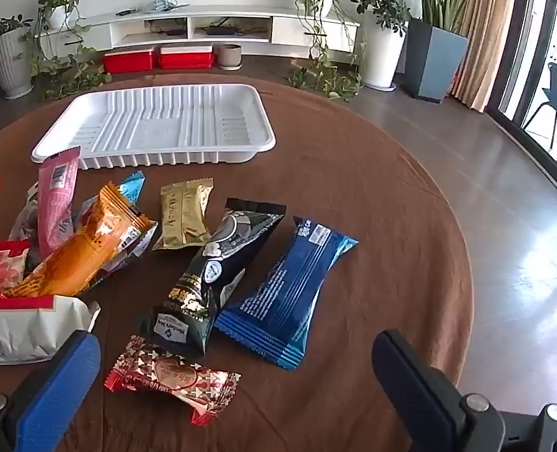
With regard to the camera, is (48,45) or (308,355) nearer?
(308,355)

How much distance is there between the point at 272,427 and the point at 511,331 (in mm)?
1027

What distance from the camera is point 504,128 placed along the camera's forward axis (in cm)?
197.6

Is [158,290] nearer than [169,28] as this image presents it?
Yes

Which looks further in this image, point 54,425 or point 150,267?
point 150,267

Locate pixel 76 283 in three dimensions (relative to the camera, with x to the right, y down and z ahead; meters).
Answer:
(-0.124, 0.035, 0.176)

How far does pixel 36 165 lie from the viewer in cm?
29.5

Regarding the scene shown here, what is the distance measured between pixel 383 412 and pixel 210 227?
0.183 metres

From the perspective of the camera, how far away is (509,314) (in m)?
0.864

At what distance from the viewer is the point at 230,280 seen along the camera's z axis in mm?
210

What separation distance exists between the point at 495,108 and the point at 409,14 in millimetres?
1013

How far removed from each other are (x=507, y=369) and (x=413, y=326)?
0.852 m

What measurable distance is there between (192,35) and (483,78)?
194.5cm

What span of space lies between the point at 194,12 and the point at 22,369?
77.74 inches

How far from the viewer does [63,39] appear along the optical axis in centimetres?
145.3

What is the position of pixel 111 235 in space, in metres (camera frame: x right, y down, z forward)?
(-0.106, 0.006, 0.192)

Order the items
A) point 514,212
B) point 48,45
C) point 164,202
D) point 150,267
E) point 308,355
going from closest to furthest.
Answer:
point 308,355, point 150,267, point 164,202, point 514,212, point 48,45

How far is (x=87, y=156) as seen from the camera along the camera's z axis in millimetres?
281

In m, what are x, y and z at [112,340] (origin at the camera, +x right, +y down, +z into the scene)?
(-0.100, 0.071, 0.176)

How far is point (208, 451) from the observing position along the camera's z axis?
139 millimetres

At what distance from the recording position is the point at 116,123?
1.239ft

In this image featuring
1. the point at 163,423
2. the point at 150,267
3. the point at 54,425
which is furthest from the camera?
the point at 150,267

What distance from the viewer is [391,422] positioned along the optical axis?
15.9cm
